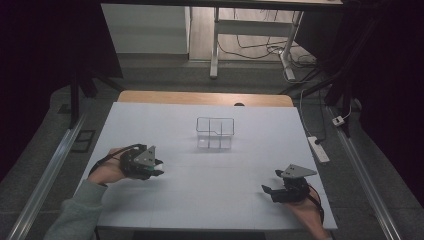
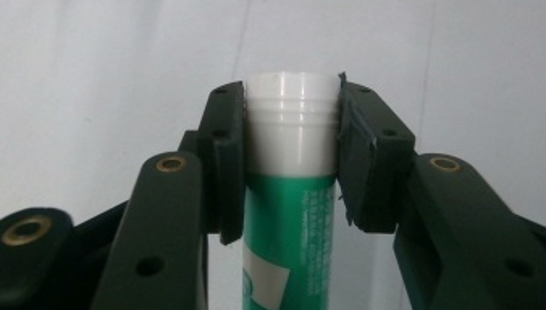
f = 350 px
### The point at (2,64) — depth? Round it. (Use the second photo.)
approx. 21 centimetres

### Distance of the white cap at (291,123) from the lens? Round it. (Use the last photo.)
approx. 9 centimetres

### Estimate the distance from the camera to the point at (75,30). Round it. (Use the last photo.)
approx. 21 centimetres

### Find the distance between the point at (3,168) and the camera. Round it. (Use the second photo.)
approx. 20 centimetres

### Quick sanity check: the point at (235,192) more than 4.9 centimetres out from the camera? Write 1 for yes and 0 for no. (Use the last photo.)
1

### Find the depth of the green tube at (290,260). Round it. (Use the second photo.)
approx. 10 centimetres

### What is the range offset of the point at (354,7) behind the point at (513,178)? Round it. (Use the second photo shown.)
approx. 3 centimetres

